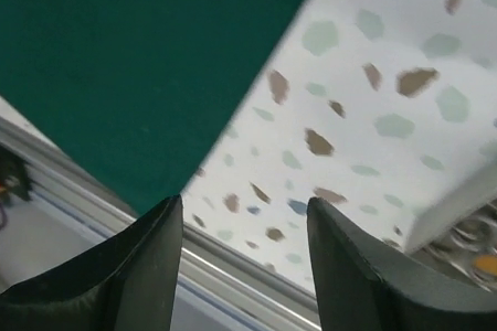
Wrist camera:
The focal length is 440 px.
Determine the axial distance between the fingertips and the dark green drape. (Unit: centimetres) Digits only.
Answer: 16.0
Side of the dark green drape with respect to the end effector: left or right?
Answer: left
